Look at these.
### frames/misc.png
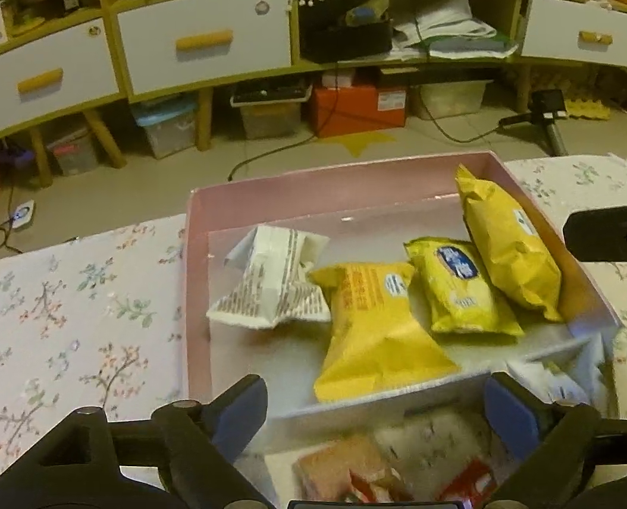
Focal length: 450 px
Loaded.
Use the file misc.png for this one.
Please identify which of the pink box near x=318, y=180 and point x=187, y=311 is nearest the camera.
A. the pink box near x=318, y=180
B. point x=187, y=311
B

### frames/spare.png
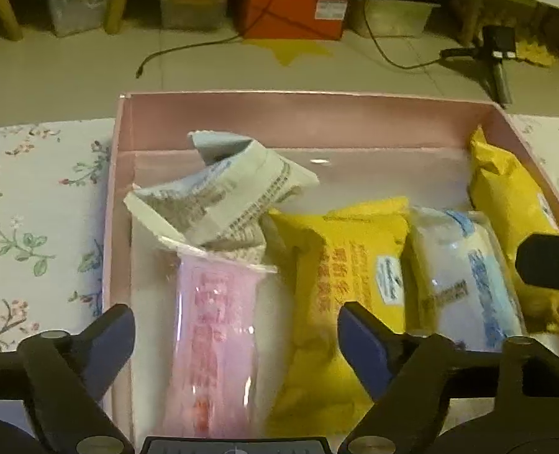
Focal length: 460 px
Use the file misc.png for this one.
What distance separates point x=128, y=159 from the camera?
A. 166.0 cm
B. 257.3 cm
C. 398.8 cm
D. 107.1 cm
D

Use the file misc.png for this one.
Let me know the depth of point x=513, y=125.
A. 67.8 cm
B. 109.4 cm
B

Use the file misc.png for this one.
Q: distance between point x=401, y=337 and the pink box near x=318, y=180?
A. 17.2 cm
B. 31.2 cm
A

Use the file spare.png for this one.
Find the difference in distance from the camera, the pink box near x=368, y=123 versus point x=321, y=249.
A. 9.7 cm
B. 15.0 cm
A

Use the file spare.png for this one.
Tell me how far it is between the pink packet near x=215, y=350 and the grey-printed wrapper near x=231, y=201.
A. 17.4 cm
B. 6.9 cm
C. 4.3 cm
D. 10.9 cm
B

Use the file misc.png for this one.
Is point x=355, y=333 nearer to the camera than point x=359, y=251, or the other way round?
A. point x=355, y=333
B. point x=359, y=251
A

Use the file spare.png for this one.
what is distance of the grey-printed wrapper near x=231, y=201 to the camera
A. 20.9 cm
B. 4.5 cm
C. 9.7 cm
A

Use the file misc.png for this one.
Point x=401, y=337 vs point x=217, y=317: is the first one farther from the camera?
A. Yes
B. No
B

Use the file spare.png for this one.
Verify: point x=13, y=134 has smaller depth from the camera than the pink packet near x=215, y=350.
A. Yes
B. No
B

